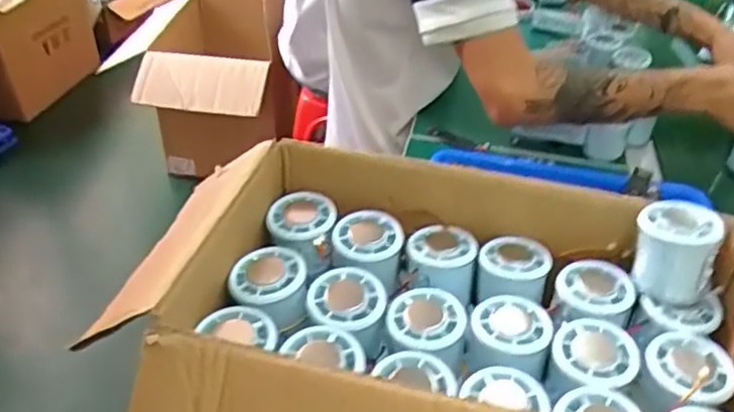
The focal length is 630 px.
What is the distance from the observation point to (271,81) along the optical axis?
65.74 inches

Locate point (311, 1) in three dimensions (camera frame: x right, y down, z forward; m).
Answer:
(-0.118, -0.434, 1.344)

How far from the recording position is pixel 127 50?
77.84 inches

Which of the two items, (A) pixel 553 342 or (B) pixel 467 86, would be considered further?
(B) pixel 467 86

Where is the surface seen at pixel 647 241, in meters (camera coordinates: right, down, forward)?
(0.214, 0.027, 0.475)

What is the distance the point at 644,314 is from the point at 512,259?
10.8 cm

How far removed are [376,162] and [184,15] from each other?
1848mm

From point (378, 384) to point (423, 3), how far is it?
544mm

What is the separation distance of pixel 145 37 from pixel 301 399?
1984 mm

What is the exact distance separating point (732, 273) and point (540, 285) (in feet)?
0.465

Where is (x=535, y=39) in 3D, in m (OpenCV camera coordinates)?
(0.331, -0.326, 1.228)

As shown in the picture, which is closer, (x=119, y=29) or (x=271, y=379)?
(x=271, y=379)

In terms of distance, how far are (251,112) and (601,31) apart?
0.950m

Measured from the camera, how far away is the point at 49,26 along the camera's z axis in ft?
7.110

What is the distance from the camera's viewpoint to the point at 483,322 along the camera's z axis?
18.06 inches

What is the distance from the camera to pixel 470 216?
54.2 cm

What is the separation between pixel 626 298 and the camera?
0.471m

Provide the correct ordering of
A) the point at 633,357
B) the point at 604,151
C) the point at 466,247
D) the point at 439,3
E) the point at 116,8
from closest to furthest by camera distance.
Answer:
the point at 633,357
the point at 466,247
the point at 439,3
the point at 604,151
the point at 116,8

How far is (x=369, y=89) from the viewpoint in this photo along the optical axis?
1.059 metres

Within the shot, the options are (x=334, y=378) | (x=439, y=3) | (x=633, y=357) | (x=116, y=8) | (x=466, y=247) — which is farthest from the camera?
(x=116, y=8)

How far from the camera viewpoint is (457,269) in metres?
0.510

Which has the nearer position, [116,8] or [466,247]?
[466,247]

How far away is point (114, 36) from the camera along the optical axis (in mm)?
2595
